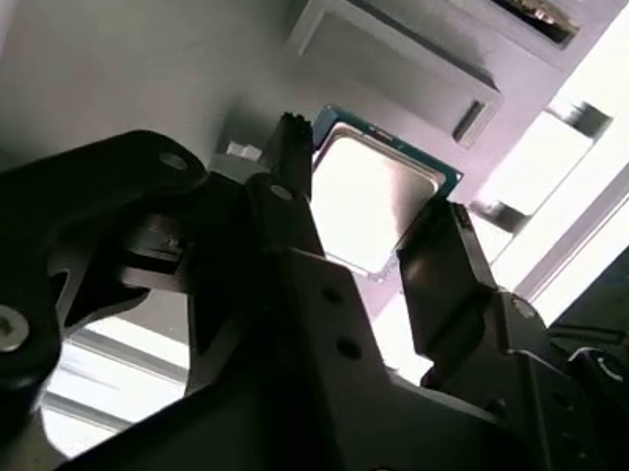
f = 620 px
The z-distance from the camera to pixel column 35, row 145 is 0.185 m.
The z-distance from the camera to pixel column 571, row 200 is 0.202 m.
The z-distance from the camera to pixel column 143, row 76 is 0.174 m.
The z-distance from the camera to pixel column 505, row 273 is 0.219 m.
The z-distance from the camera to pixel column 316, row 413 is 0.070 m.
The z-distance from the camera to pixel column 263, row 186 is 0.112 m.
